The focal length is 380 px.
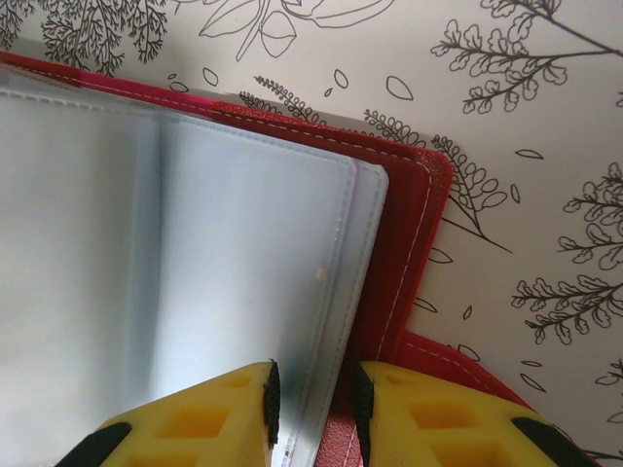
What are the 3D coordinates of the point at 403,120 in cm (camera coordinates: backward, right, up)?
(-8.1, 1.9, 2.4)

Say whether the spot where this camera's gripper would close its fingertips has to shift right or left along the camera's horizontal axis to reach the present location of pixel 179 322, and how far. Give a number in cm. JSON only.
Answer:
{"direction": "left", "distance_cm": 3.8}

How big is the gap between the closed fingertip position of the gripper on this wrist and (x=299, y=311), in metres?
0.019

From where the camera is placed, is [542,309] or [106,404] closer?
[542,309]

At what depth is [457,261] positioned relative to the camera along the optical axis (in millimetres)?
83

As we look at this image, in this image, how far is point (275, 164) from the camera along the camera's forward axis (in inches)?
3.31

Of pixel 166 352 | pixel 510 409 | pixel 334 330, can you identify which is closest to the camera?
pixel 510 409

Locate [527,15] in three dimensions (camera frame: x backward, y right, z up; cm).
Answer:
(-7.0, 4.0, 4.1)

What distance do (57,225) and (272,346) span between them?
0.055 m

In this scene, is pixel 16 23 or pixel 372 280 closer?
pixel 372 280

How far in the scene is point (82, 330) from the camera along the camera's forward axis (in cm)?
9.7

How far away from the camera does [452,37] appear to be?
0.075 metres

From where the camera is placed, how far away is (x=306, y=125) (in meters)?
0.088

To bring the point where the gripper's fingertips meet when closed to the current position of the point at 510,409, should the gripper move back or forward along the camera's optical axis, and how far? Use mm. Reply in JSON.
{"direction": "back", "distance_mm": 28}

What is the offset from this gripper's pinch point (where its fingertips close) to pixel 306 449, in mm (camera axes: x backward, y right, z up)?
(-3, -3, -20)

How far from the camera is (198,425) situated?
7.0 centimetres

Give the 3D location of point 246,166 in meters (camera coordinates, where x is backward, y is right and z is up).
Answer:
(-0.087, -0.015, 0.015)

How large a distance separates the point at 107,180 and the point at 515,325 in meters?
0.097

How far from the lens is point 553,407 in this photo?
0.081 metres

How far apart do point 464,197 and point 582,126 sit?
0.024m

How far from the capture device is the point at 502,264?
8.0 cm

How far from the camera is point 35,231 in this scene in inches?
3.11

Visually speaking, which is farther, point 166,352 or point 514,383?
point 166,352

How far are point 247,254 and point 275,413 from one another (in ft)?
0.121

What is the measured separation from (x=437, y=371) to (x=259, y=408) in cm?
4.3

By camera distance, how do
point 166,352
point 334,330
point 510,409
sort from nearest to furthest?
point 510,409
point 334,330
point 166,352

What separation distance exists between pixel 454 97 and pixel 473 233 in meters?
0.029
